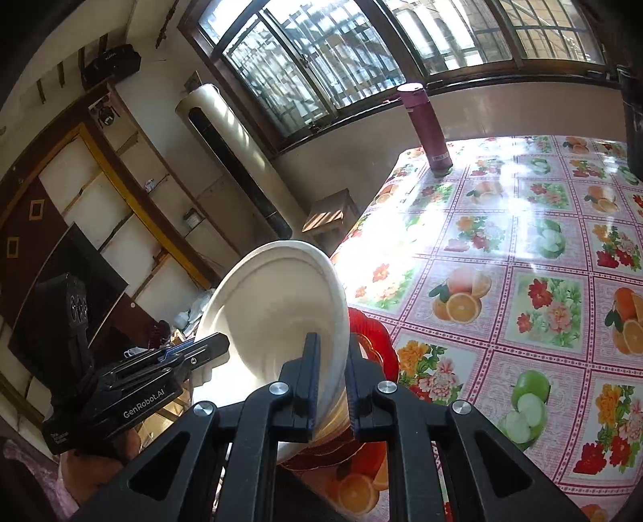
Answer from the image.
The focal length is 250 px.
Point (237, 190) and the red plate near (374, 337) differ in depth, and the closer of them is the red plate near (374, 337).
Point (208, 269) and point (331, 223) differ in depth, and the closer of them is point (331, 223).
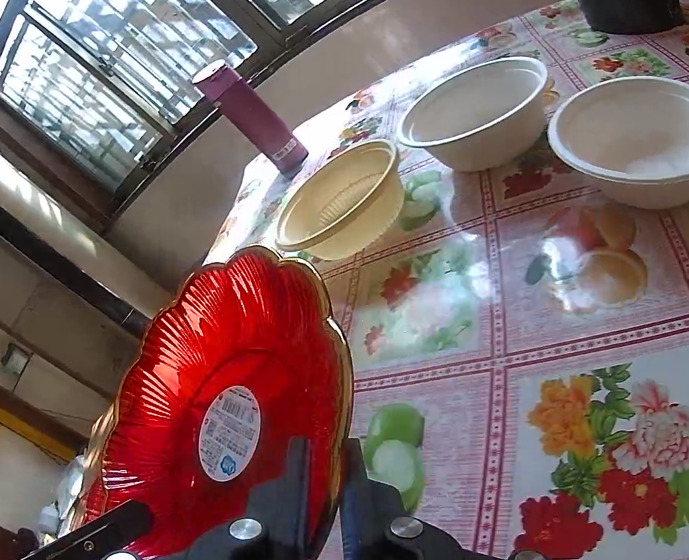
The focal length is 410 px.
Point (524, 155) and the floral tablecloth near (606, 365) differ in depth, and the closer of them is the floral tablecloth near (606, 365).
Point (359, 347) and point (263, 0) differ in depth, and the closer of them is point (359, 347).
